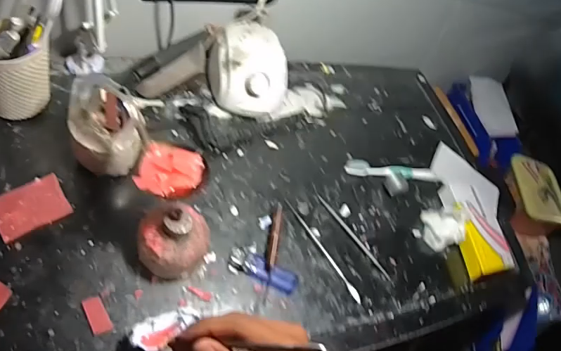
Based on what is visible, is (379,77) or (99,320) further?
(379,77)

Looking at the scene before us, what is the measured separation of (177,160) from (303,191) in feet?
0.69

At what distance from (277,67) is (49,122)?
32.7 cm

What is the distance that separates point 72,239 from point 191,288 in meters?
0.14

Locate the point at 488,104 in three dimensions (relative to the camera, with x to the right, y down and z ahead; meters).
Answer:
(0.518, -0.155, 0.962)

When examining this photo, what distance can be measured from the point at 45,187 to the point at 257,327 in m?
0.31

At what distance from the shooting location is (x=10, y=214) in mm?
411

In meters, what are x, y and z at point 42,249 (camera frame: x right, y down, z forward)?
(-0.250, 0.085, 0.410)

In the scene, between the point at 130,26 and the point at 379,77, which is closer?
the point at 130,26

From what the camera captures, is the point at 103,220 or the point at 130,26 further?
the point at 130,26

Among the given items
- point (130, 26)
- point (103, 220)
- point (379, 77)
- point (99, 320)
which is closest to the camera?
point (99, 320)

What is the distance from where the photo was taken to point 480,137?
907mm

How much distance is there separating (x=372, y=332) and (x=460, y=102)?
672 mm

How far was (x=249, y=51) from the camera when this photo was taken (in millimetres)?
588

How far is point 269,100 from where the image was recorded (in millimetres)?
606

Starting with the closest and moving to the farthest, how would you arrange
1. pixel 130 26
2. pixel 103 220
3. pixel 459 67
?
pixel 103 220
pixel 130 26
pixel 459 67

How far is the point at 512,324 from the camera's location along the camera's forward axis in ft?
2.19

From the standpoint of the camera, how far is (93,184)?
1.586ft

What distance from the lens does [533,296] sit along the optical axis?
2.356 feet

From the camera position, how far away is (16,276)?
380 millimetres

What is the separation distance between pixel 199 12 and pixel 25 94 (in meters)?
0.32

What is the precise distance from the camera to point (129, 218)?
0.47 meters

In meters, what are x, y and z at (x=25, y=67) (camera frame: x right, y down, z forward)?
(-0.292, -0.123, 0.426)
